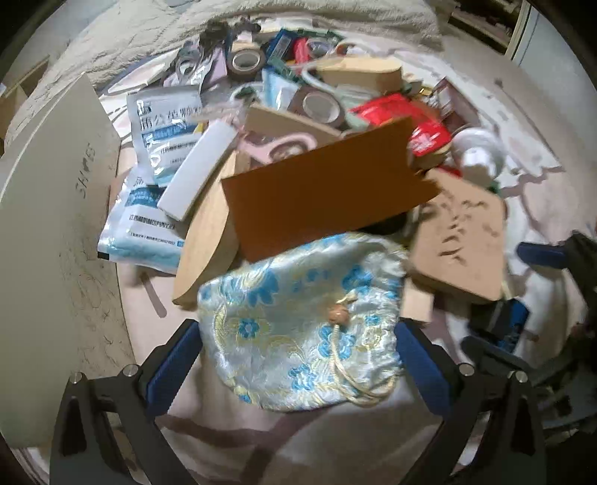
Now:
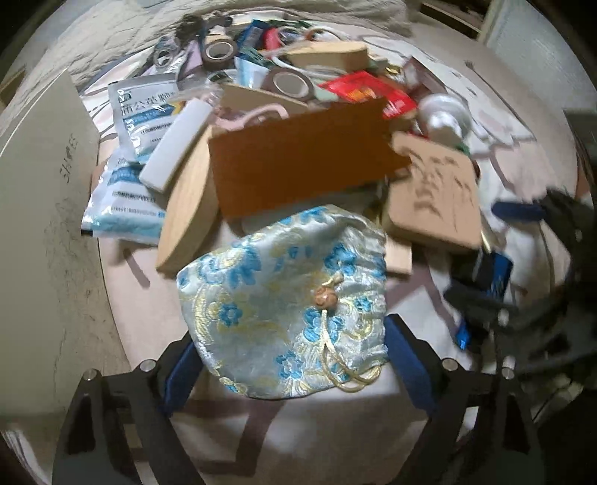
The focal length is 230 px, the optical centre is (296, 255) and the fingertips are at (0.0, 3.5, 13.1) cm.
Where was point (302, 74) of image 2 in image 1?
[332, 95]
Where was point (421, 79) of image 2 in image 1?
[453, 105]
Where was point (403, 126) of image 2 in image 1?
[434, 160]
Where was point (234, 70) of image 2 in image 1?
[261, 84]
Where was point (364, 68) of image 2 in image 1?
[397, 90]
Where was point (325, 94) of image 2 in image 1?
[356, 121]
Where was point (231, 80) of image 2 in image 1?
[257, 98]
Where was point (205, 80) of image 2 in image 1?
[230, 94]
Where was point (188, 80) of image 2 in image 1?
[212, 91]
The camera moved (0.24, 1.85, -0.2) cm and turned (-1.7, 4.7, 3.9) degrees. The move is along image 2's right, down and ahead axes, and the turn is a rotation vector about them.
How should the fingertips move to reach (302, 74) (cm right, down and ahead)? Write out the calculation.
In image 1: (332, 95)
Lens distortion: too large to triangulate
Depth by eye ~ 14.3 cm
Right of the camera ~ 0.5 cm
Down from the camera ~ -14.6 cm
Offset = (right, down, depth) - fingertips = (0.5, -14.6, 14.3) - (0.0, 3.5, 13.1) = (0.5, -18.1, 1.2) cm
Between the fingers? no
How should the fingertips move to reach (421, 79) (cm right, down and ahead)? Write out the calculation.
In image 1: (453, 105)
Lens distortion: too large to triangulate
Depth by eye ~ 14.6 cm
Right of the camera ~ 12.0 cm
Down from the camera ~ -16.9 cm
Offset = (right, down, depth) - fingertips = (12.0, -16.9, 14.6) - (0.0, 3.5, 13.1) = (12.0, -20.4, 1.5) cm
Between the fingers? no
